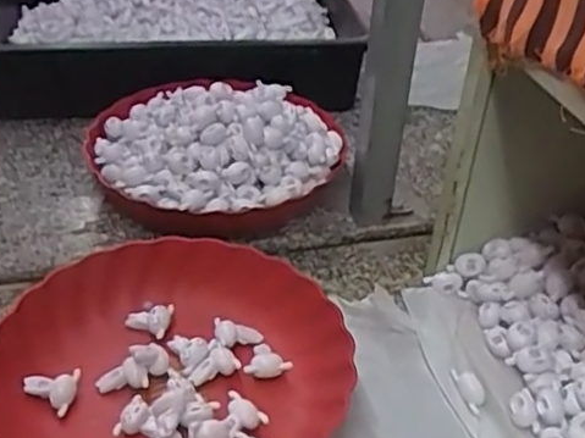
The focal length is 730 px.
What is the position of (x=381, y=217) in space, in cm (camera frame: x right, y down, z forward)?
(8.3, -0.1, 69.8)

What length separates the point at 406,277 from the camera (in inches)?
25.49

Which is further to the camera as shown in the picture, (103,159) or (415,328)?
(103,159)

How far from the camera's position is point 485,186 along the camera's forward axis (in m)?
0.563

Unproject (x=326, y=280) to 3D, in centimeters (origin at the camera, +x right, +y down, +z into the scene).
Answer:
(2.9, 5.3, 64.0)

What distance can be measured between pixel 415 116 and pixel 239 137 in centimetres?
30.2

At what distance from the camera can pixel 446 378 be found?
0.537 metres

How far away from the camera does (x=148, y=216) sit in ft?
2.148

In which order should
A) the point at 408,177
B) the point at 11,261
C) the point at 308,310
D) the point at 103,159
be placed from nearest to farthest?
the point at 308,310
the point at 11,261
the point at 103,159
the point at 408,177

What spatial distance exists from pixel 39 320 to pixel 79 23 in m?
0.540

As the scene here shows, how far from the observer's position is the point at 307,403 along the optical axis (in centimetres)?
51.9

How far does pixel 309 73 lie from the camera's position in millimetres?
779

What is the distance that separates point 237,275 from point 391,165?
17.8 cm

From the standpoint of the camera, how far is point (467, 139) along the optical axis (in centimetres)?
52.9

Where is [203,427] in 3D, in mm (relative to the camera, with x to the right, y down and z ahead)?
(-57, 134, 464)

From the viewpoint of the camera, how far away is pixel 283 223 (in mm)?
676

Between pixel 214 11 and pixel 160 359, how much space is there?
0.562 metres

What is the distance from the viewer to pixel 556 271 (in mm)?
562

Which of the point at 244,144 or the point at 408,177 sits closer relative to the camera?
the point at 244,144

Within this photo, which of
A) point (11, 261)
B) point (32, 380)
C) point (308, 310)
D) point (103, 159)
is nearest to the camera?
point (32, 380)

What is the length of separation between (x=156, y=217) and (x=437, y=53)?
1.768 ft

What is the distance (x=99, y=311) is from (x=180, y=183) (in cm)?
13.6

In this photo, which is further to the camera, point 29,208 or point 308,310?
point 29,208
